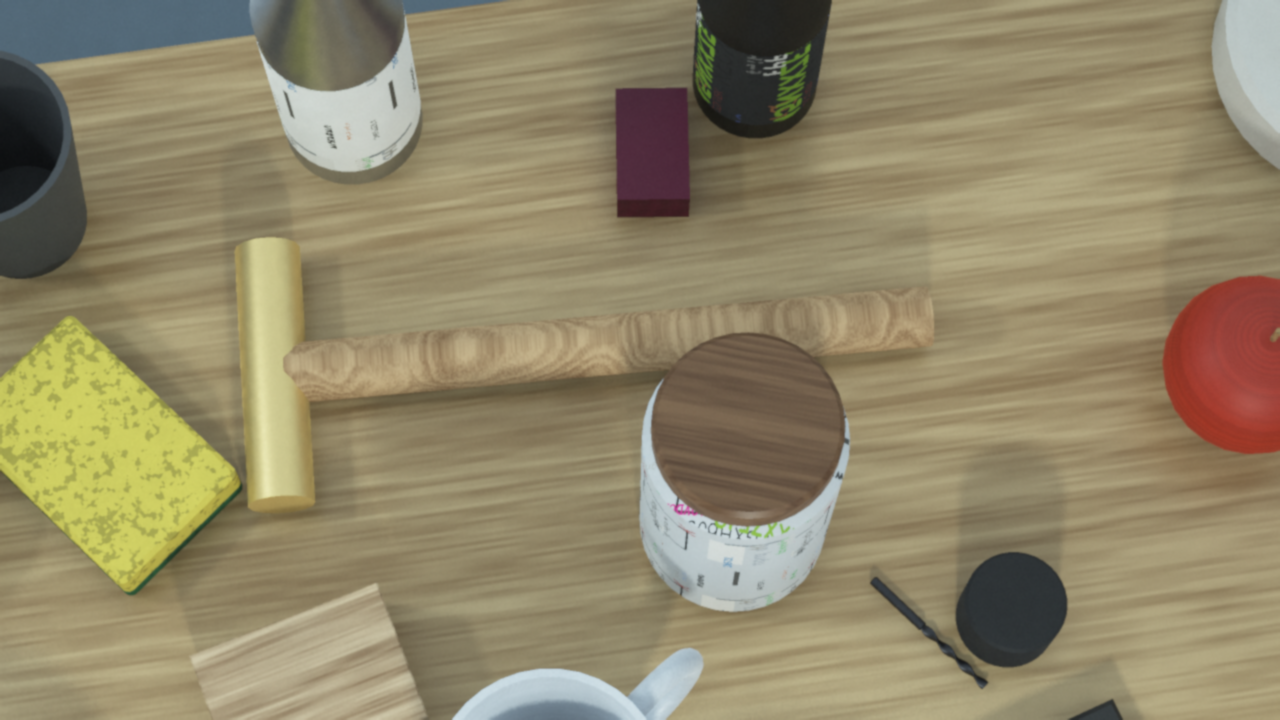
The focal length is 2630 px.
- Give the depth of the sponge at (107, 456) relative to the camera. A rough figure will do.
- 1051 mm
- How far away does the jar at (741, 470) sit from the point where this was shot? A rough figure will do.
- 927 mm
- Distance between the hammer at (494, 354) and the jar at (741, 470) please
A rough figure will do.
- 172 mm
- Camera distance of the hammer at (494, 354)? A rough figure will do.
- 1065 mm
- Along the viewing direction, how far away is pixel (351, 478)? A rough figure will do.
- 1074 mm
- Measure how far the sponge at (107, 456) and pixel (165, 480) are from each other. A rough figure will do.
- 26 mm
